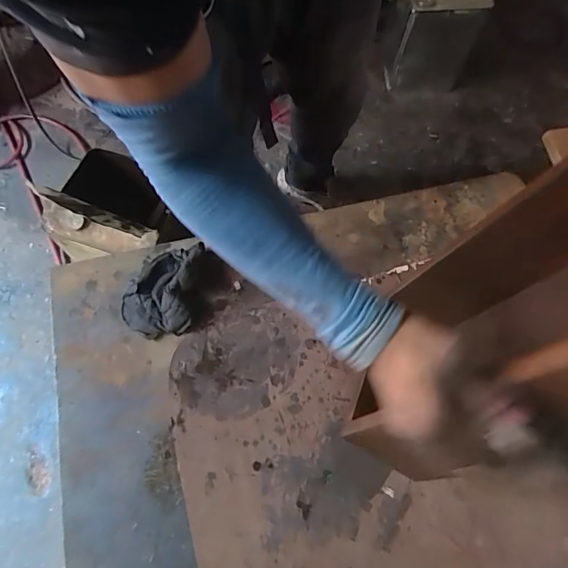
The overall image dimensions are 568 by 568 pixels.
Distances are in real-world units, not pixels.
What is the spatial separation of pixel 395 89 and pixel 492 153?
0.392 meters

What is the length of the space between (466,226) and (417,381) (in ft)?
1.740

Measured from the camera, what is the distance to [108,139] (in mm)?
1336

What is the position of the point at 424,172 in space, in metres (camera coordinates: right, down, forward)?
(0.464, -0.368, 1.330)

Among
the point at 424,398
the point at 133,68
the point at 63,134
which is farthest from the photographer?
the point at 63,134

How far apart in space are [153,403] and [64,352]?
0.171 meters

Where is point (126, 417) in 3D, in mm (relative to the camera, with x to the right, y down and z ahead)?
(-243, 206, 624)

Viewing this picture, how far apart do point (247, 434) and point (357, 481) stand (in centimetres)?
17.7

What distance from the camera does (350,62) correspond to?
658 millimetres

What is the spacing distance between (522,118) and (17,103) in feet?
5.713

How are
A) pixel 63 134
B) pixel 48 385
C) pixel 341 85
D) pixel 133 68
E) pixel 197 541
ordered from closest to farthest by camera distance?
pixel 133 68 < pixel 197 541 < pixel 341 85 < pixel 48 385 < pixel 63 134

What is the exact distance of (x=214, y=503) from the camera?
57.4cm

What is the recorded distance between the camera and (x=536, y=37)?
5.004 feet

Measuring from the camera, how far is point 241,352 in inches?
25.92

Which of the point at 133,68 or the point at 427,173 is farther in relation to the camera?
the point at 427,173

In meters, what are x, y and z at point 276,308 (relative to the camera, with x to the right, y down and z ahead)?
(-0.013, 0.041, 0.688)

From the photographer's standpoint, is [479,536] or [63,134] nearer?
[479,536]

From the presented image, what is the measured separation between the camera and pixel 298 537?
0.566 m

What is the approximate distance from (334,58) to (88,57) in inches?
20.44

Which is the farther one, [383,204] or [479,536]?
[383,204]

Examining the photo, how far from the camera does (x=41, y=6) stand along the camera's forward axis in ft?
0.685

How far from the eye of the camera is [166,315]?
656 mm

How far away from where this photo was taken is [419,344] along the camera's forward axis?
12.90 inches
